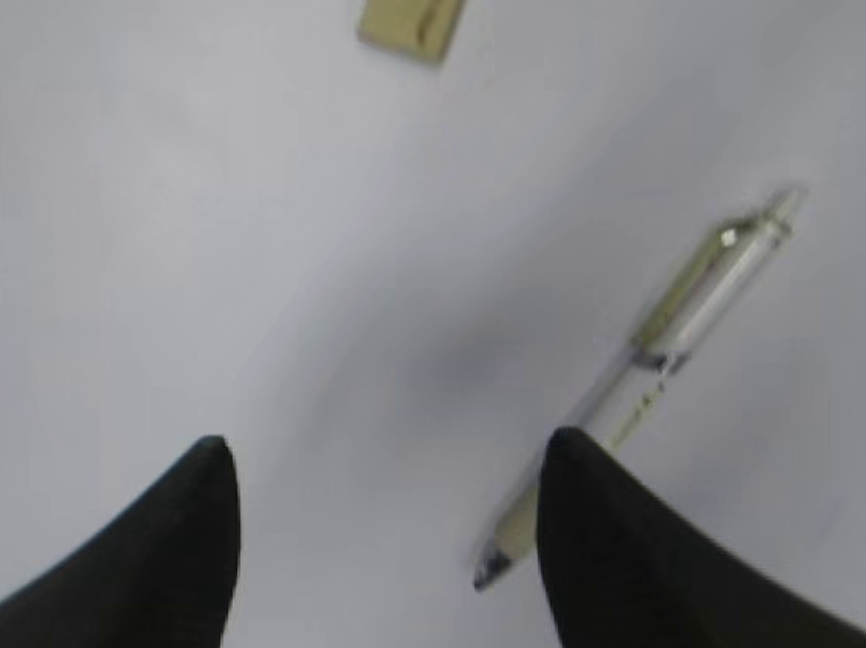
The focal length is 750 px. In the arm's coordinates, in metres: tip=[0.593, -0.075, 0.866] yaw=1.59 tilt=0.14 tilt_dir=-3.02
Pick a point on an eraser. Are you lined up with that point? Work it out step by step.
Eraser: pixel (415, 23)
Going straight down, the gripper lands at: (389, 333)
Gap right in the image ≈ 0.005 m
Gap up in the image ≈ 0.078 m
Image right, in the arm's axes = (cos(yaw), sin(yaw)) = (cos(1.59), sin(1.59)) = (-0.019, 1.000)
Image up, in the arm's axes = (-sin(yaw), cos(yaw)) = (-1.000, -0.019)
Move = gap right × image right + gap up × image up = 0.005 × (-0.019, 1.000) + 0.078 × (-1.000, -0.019) = (-0.078, 0.004) m
New position = tip + move = (0.593, -0.075) + (-0.078, 0.004) = (0.515, -0.071) m
Distance to move = √((-0.078)² + 0.004²) = 0.078 m
Lined up (within 0.02 m)? 0.078 ≥ 0.02, so no
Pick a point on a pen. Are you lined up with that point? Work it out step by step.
Pen: pixel (726, 262)
Going straight down, the gripper lands at: (389, 333)
Gap right in the image ≈ 0.087 m
Gap up in the image ≈ 0.021 m
Image right, in the arm's axes = (cos(yaw), sin(yaw)) = (cos(1.59), sin(1.59)) = (-0.019, 1.000)
Image up, in the arm's axes = (-sin(yaw), cos(yaw)) = (-1.000, -0.019)
Move = gap right × image right + gap up × image up = 0.087 × (-0.019, 1.000) + 0.021 × (-1.000, -0.019) = (-0.023, 0.087) m
New position = tip + move = (0.593, -0.075) + (-0.023, 0.087) = (0.570, 0.012) m
Distance to move = √((-0.023)² + 0.087²) = 0.090 m
Lined up (within 0.02 m)? 0.090 ≥ 0.02, so no
